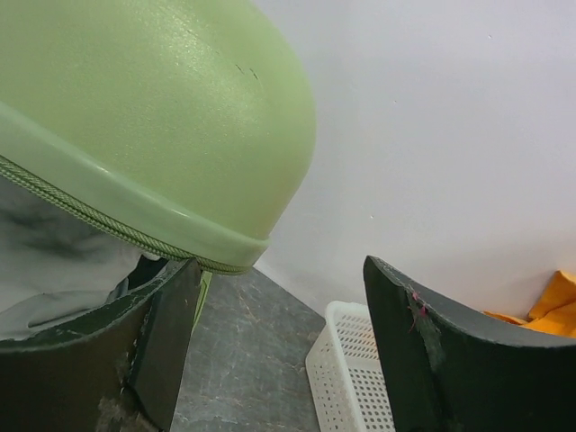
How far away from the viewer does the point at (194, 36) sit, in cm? Looks like 15.0 cm.
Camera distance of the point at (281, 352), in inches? Roughly 20.4 in from the viewpoint.
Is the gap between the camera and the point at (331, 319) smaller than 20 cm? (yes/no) no
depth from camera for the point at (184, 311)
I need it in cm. It's roughly 12.4 cm from the lens.
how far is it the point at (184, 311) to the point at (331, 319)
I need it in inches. Around 14.7 in.
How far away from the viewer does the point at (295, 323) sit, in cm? That's 57.8 cm.
